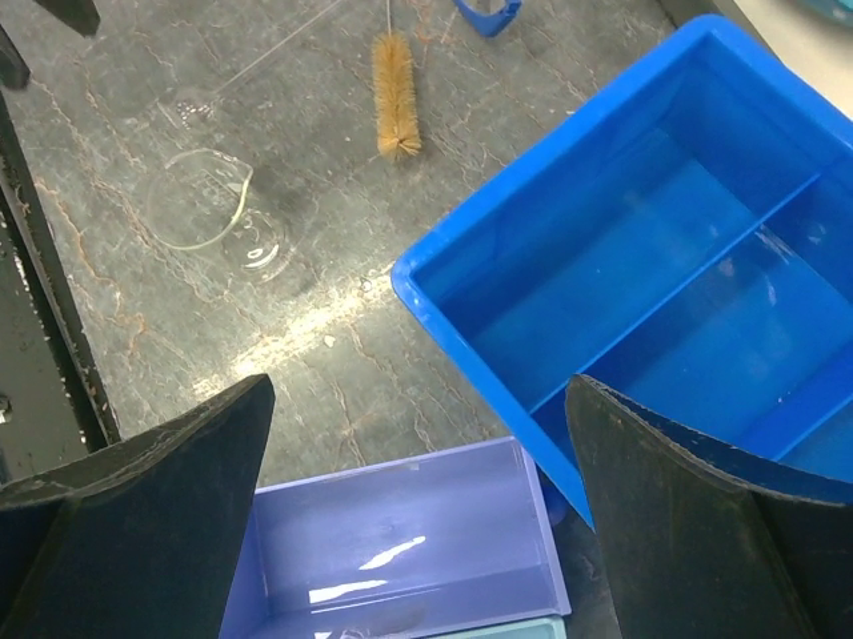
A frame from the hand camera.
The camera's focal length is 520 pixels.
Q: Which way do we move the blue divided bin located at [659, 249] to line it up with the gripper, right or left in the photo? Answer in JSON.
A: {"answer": "left"}
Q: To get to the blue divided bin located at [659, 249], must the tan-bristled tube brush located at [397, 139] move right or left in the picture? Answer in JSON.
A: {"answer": "right"}
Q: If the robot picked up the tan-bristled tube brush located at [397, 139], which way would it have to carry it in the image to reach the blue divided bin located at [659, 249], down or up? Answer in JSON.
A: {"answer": "down"}
